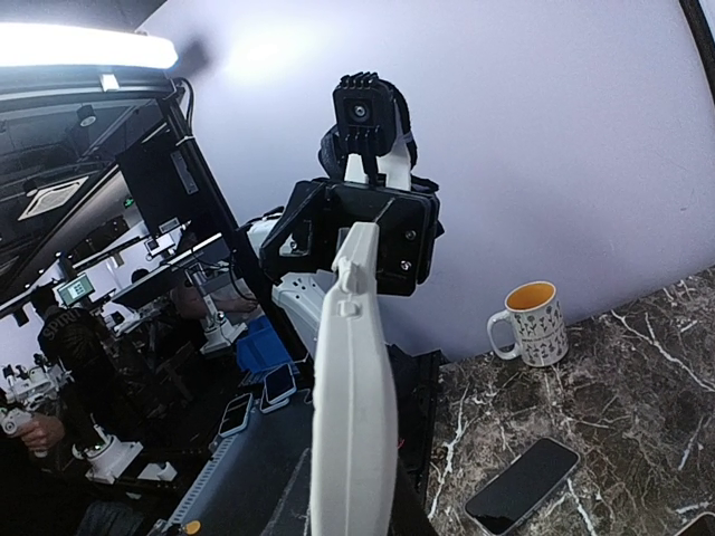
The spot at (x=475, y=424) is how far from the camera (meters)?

0.526m

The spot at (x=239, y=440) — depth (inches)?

29.9in

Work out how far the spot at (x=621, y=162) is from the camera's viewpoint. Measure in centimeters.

54.0cm

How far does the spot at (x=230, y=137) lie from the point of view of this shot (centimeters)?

69.5cm

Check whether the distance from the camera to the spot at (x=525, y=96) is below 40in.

yes

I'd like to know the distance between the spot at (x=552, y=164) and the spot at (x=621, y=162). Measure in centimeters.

13.9cm

